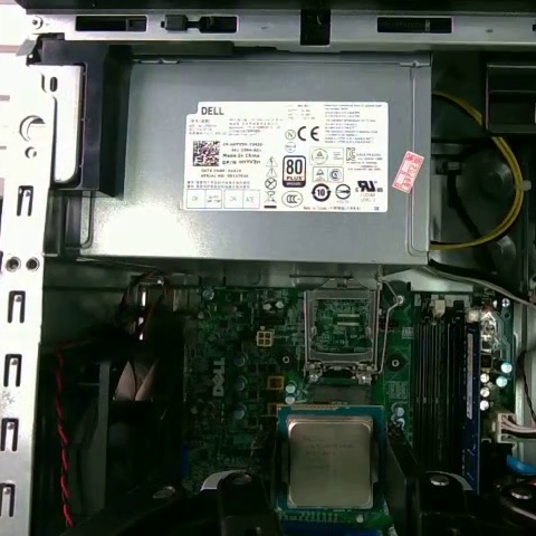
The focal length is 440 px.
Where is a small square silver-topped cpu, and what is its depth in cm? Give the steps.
Pixel: (329, 447)
Opposite edges: (329, 417), (329, 507)
Size in the image = 507 - 417 = 90 px
Real size: about 3.1 cm
Depth = focal length * real size / size in the image = 440 * 3.1 / 90 = 15.2 cm
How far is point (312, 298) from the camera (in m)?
0.306
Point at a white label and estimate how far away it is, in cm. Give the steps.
Pixel: (289, 156)
Opposite edges: (185, 156), (386, 156)
Size in the image = 386 - 185 = 201 px
Real size: about 7.7 cm
Depth = focal length * real size / size in the image = 440 * 7.7 / 201 = 16.9 cm
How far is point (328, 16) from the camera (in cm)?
16.1
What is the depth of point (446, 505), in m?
0.099
